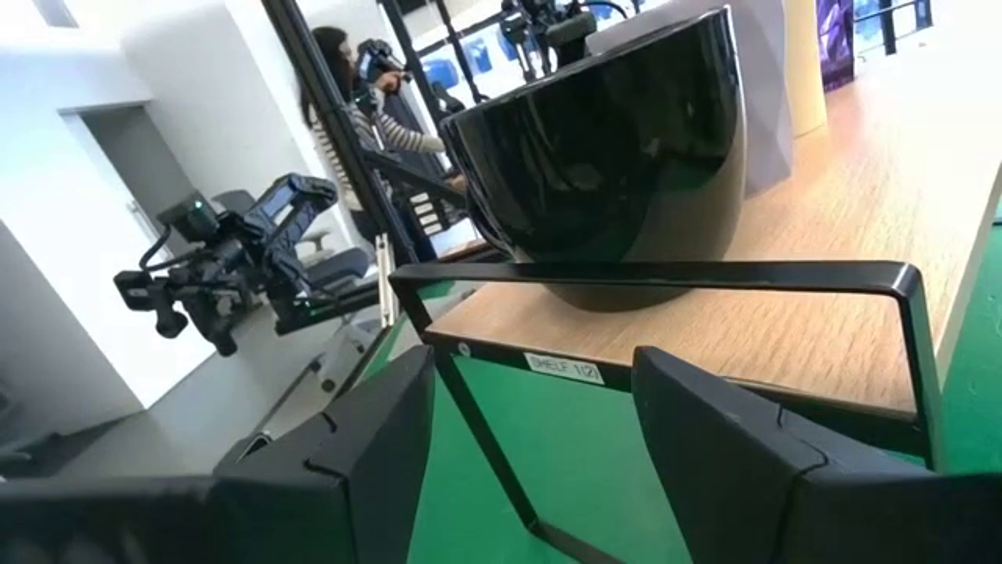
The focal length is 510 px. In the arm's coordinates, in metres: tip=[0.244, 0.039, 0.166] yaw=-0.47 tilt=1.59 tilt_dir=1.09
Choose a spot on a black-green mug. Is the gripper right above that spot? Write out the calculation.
Black-green mug: pixel (628, 141)
Where the gripper would land: (598, 489)
Error right in the picture ~ 0.042 m
Error up in the picture ~ 0.058 m
Picture right, in the arm's axes = (cos(yaw), sin(yaw)) = (cos(-0.47), sin(-0.47)) = (0.892, -0.453)
Picture up, in the arm's axes = (-sin(yaw), cos(yaw)) = (0.453, 0.892)
Move = error right * picture right + error up * picture up = 0.042 * (0.892, -0.453) + 0.058 * (0.453, 0.892) = (0.064, 0.033) m
Goal = tip + move = (0.244, 0.039) + (0.064, 0.033) = (0.308, 0.072) m
Length of the move = sqrt(0.064**2 + 0.033**2) = 0.072 m
Lined up (within 0.02 m)? 0.072 >= 0.02, so no
